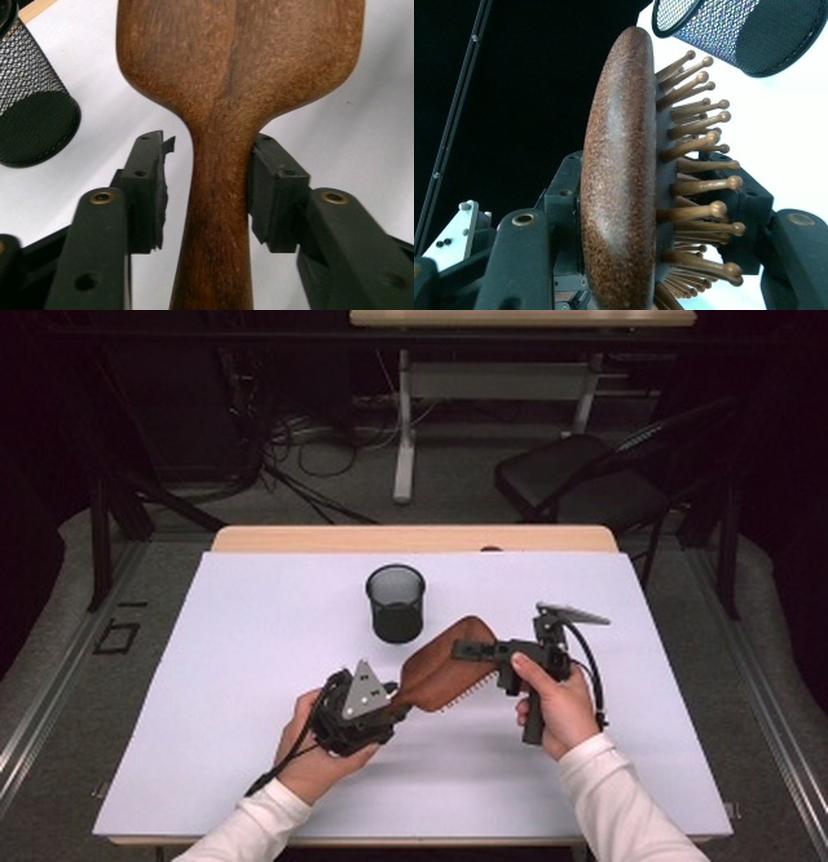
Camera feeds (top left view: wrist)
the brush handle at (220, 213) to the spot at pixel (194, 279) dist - 22 mm
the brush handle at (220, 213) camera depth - 89 mm
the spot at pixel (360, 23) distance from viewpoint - 94 mm
